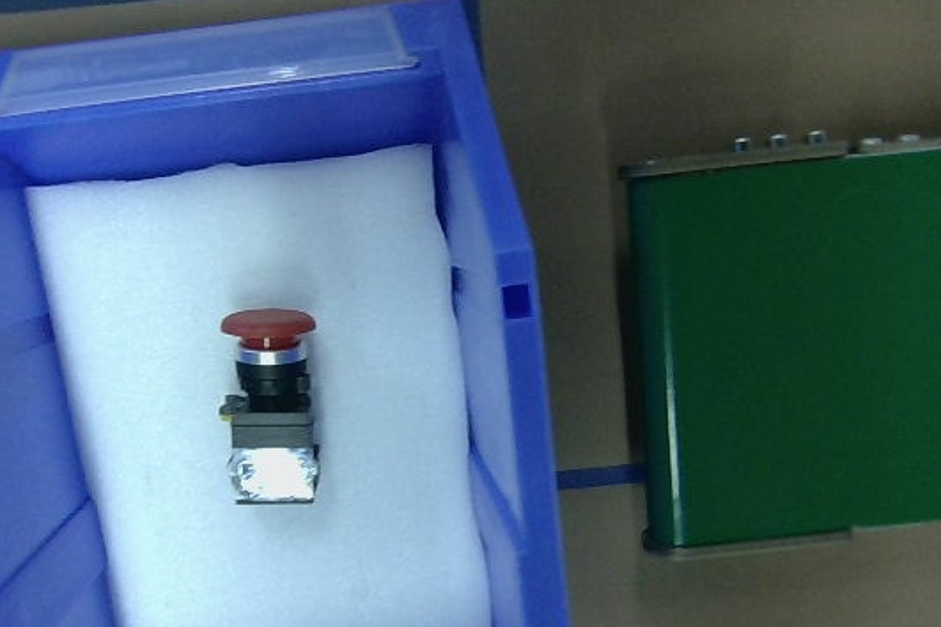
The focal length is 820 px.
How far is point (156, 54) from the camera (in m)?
0.305
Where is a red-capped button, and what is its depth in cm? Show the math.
Location: (261, 326)
Opposite edges: (222, 329), (312, 329)
Apparent span = 312 − 222 = 90 px
True span ≈ 3.6 cm
Depth = focal length × true span / apparent span = 820 × 3.6 / 90 = 32.8 cm
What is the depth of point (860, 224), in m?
0.314
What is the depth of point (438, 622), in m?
0.378
